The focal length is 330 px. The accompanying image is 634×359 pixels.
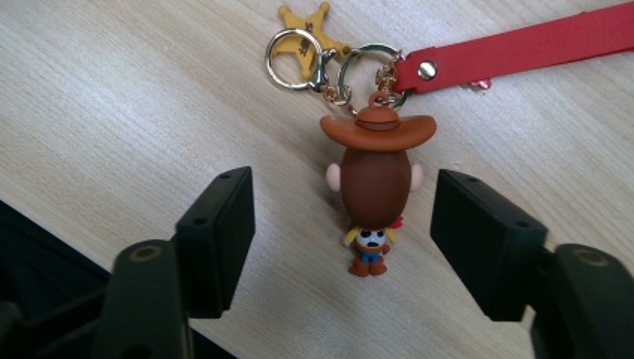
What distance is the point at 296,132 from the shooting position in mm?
137

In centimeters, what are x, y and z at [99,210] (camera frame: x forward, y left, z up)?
(14.0, 9.4, -1.3)

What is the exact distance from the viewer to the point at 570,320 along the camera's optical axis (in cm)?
5.4

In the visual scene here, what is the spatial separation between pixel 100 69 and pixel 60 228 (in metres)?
0.071

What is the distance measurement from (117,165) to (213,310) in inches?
3.77

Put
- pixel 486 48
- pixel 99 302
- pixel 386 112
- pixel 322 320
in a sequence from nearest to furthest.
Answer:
pixel 99 302, pixel 386 112, pixel 486 48, pixel 322 320

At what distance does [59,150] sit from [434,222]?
15.2cm

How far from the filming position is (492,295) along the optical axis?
0.073 metres

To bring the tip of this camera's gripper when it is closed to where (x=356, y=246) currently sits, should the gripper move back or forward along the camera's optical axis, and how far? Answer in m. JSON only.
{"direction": "forward", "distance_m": 0.025}

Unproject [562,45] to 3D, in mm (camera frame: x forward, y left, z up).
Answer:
(123, -94, 51)

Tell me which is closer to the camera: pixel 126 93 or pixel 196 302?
pixel 196 302

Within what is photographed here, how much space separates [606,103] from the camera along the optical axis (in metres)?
0.137

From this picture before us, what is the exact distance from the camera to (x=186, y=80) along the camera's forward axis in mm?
133

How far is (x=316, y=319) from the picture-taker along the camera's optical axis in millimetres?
148

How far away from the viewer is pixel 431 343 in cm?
15.0

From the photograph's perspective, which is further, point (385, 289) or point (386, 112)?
point (385, 289)

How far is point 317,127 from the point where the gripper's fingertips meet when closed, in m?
0.038

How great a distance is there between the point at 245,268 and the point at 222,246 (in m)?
0.077

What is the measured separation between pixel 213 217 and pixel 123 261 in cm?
1.9

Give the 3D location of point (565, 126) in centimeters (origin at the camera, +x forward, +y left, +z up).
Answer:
(13.8, -10.7, 2.3)

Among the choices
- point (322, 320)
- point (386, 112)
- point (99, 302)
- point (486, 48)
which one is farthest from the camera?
point (322, 320)

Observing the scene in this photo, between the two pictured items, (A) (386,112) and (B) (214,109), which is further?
(B) (214,109)

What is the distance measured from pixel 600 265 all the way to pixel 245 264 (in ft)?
0.395

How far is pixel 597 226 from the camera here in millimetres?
144

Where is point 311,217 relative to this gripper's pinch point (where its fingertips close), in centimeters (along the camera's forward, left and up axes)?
(2.9, 1.1, -1.0)

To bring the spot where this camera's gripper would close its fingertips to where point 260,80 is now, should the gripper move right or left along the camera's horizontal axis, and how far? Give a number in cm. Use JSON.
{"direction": "left", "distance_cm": 3.2}

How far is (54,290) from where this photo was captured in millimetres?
153
